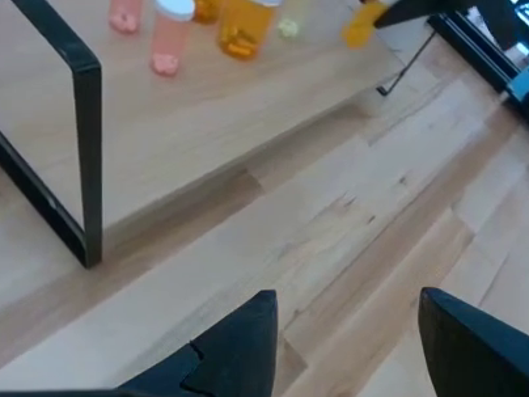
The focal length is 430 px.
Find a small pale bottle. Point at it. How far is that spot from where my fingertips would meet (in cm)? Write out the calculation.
Where the fingertips would meet: at (348, 309), depth ~ 11.0 cm
Small pale bottle: at (166, 20), depth ~ 30.3 cm
Ahead = object depth - fingertip depth = 30.3 - 11.0 = 19.3 cm
Right of the fingertips ~ -11.2 cm
Down from the fingertips ~ -17.3 cm
Straight-line distance = sqrt(ahead**2 + right**2 + down**2) = sqrt(19.3**2 + (-11.2)**2 + (-17.3)**2) = 28.2 cm
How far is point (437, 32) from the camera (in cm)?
67.9
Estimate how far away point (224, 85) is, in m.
0.36
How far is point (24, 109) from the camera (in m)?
0.28
